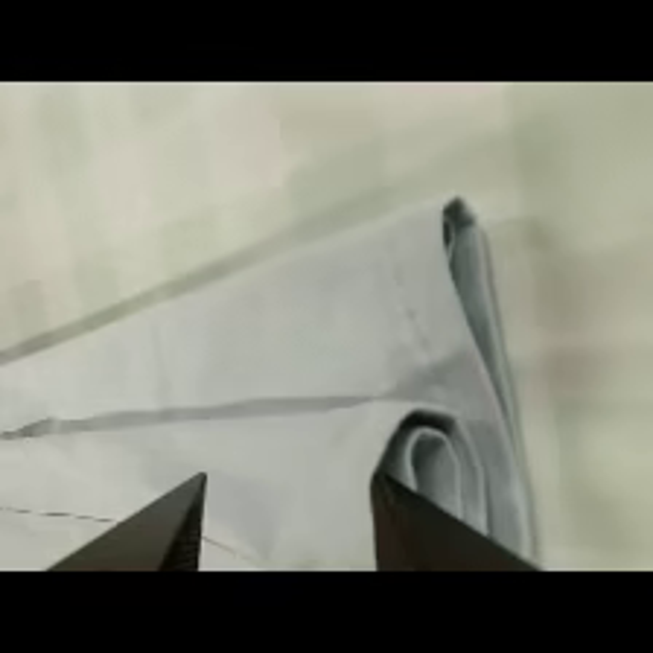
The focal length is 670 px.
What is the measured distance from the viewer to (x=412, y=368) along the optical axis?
19.9cm

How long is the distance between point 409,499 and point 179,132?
16.4cm

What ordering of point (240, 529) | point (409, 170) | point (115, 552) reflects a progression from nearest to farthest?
point (115, 552) < point (409, 170) < point (240, 529)

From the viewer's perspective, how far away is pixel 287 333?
0.232 meters

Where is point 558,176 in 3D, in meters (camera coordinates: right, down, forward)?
(0.065, -0.044, 0.160)

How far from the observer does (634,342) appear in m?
0.156

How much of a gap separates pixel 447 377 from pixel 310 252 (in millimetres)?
62

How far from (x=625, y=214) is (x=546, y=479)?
0.071m

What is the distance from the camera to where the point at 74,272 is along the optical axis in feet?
1.068

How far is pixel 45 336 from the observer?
1.191ft

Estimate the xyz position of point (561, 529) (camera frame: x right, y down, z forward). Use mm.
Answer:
(74, 45, 179)

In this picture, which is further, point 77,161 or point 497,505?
point 77,161

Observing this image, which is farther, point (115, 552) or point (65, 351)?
point (65, 351)

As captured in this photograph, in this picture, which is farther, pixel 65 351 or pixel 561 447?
pixel 65 351

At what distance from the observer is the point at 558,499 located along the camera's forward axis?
17.8cm

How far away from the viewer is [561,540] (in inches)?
7.08

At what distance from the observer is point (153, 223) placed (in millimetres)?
275

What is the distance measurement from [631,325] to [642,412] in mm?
21

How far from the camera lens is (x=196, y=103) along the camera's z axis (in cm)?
24.4

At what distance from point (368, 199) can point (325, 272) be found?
28 mm

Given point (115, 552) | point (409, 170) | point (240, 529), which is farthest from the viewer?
point (240, 529)

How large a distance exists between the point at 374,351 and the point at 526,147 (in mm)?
73

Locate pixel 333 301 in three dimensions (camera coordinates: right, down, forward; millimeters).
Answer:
(16, -20, 215)
